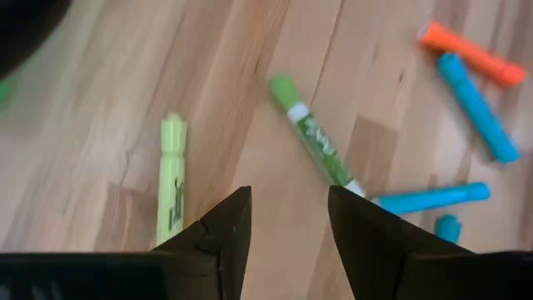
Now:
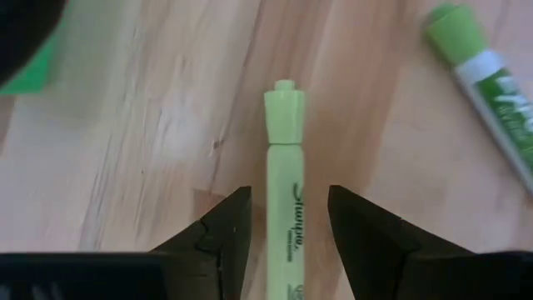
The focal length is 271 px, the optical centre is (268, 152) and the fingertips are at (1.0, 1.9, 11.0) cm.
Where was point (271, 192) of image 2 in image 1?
[161, 185]
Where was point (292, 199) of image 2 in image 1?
[174, 189]
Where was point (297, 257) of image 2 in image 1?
[176, 227]
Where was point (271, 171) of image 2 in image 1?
[162, 172]
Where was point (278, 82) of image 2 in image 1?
[170, 113]
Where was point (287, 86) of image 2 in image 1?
[175, 117]
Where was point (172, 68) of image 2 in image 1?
[99, 103]
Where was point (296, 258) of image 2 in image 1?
[174, 228]
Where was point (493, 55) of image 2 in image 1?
[303, 105]
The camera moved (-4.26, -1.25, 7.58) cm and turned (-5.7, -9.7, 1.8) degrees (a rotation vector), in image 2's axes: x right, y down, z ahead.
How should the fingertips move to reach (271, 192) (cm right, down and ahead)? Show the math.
Same point in image 1: (161, 185)
Lens distortion: small
Corrected for the turn = (161, 185) rotated by (5.7, 9.7, -1.8) degrees = (212, 159)
Shift in x = 212 - 271 = -59 px
Pixels from centre = 212 - 268 = -56 px
Depth = (focal length * move right - pixels from centre * move ahead) / shift = (271 * (-4.26) - (-56) * 7.58) / (-59) = (-1154.46 - (-424.48)) / (-59) = -729.98 / (-59) = 12.4 cm
Right of the camera = (x - centre x) * depth / focal length = (271 - 268) * 12.4 / 271 = 0.1 cm
Down from the camera = (y - centre y) * depth / focal length = (192 - 152) * 12.4 / 271 = 1.8 cm
From the fingertips = (right, down, depth) - fingertips = (0.1, 1.8, 12.4) - (1.0, 1.9, 11.0) = (-0.9, -0.1, 1.4) cm
If I closed now, would that point be between the fingertips? maybe
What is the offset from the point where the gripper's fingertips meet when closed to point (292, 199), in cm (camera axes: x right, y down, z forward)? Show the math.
Same point in image 1: (174, 189)
Lens distortion: small
Corrected for the turn = (174, 189) rotated by (5.7, 9.7, -1.8) degrees = (224, 163)
Shift in x = 224 - 292 = -68 px
Pixels from centre = 224 - 268 = -44 px
Depth = (focal length * move right - pixels from centre * move ahead) / shift = (271 * (-4.26) - (-44) * 7.58) / (-68) = (-1154.46 - (-333.52)) / (-68) = -820.94 / (-68) = 12.1 cm
Right of the camera = (x - centre x) * depth / focal length = (292 - 268) * 12.1 / 271 = 1.1 cm
Down from the camera = (y - centre y) * depth / focal length = (199 - 152) * 12.1 / 271 = 2.1 cm
From the fingertips = (right, down, depth) - fingertips = (1.1, 2.1, 12.1) - (1.0, 1.9, 11.0) = (0.1, 0.2, 1.1) cm
If I closed now, would that point be between the fingertips? maybe
